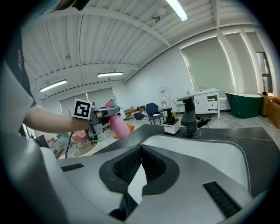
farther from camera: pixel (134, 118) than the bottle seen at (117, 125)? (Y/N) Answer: Y.
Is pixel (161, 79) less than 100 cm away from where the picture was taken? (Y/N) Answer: N.
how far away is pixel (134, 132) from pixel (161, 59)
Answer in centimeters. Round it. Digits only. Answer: 331
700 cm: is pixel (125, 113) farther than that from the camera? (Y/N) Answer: N.
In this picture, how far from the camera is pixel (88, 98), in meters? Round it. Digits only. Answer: 3.43
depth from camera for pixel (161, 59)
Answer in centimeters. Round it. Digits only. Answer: 243
